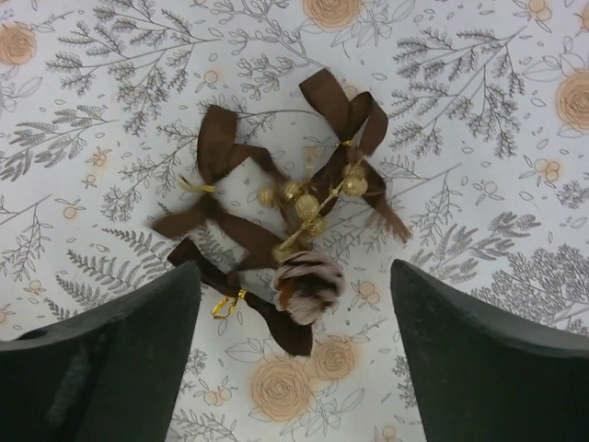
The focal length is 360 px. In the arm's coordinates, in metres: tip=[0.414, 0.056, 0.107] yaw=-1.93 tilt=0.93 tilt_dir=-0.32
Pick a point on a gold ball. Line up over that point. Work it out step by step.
Gold ball: pixel (307, 204)
Going straight down, the gripper lands at: (301, 264)
Offset right in the picture ≈ 0.002 m
Offset up in the picture ≈ 0.036 m
Picture right, in the arm's axes = (cos(yaw), sin(yaw)) = (cos(-1.93), sin(-1.93)) = (-0.352, -0.936)
Picture up, in the arm's axes = (-sin(yaw), cos(yaw)) = (0.936, -0.352)
Move = offset right * picture right + offset up * picture up = 0.002 * (-0.352, -0.936) + 0.036 * (0.936, -0.352) = (0.033, -0.015) m
Goal = tip + move = (0.414, 0.056) + (0.033, -0.015) = (0.447, 0.041) m
Length of the move = sqrt(0.033^2 + (-0.015)^2) = 0.036 m
Lined up to begin with (within 0.02 m)? 0.036 >= 0.02, so no
